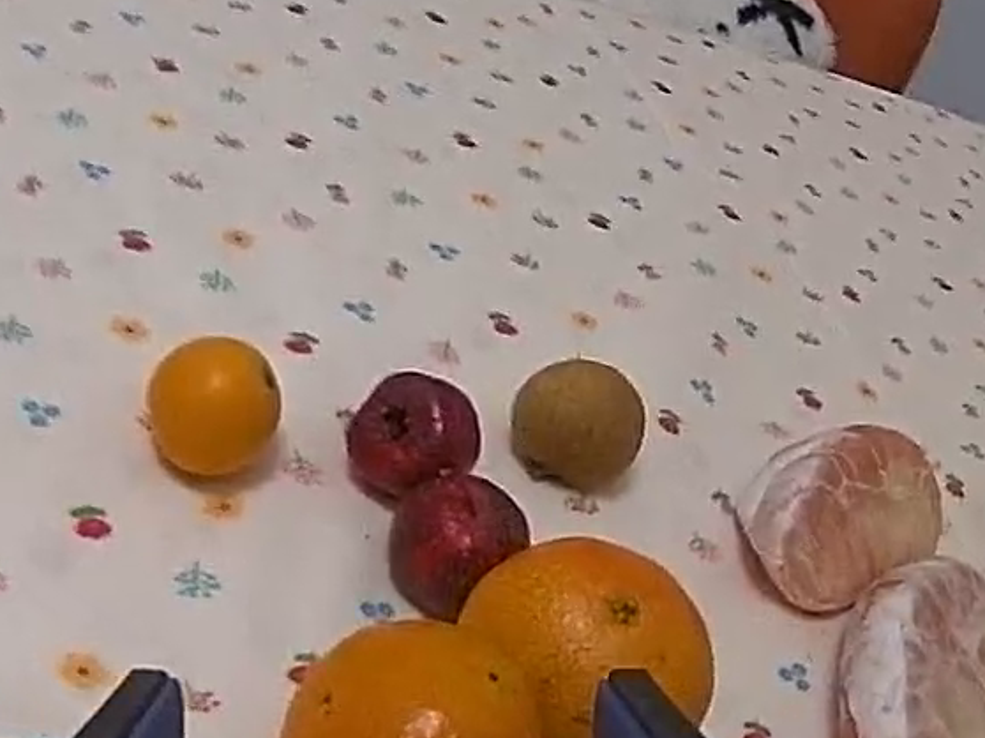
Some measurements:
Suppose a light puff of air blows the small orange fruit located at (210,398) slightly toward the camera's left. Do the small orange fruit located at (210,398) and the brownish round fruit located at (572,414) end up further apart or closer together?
Further apart
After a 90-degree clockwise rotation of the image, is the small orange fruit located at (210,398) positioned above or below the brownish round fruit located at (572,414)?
Above
